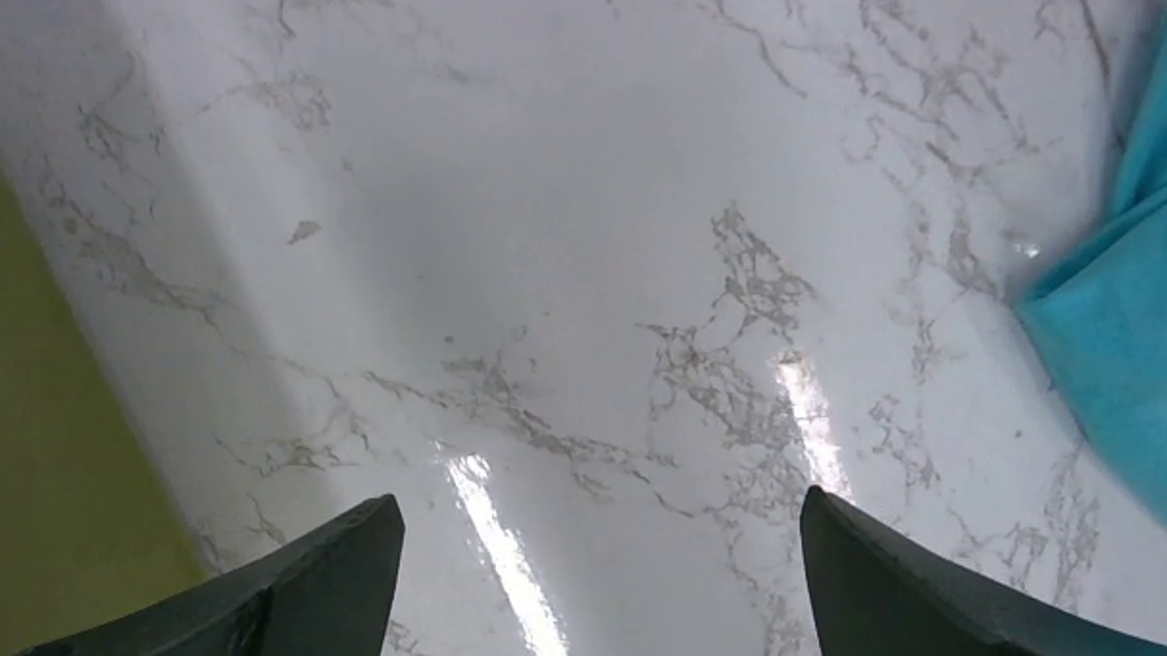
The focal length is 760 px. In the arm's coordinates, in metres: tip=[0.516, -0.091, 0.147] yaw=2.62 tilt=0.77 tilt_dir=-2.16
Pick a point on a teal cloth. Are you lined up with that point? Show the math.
Teal cloth: pixel (1117, 318)
Going straight down, the gripper lands at: (577, 426)
Error right in the image ≈ 0.194 m
Error up in the image ≈ 0.039 m
Image right, in the arm's axes = (cos(yaw), sin(yaw)) = (cos(2.62), sin(2.62)) = (-0.867, 0.498)
Image up, in the arm's axes = (-sin(yaw), cos(yaw)) = (-0.498, -0.867)
Move = error right · image right + error up · image up = 0.194 · (-0.867, 0.498) + 0.039 · (-0.498, -0.867) = (-0.188, 0.063) m
Goal = tip + move = (0.516, -0.091) + (-0.188, 0.063) = (0.328, -0.028) m
Distance to move = √((-0.188)² + 0.063²) = 0.198 m
Lined up (within 0.02 m)? 0.198 ≥ 0.02, so no
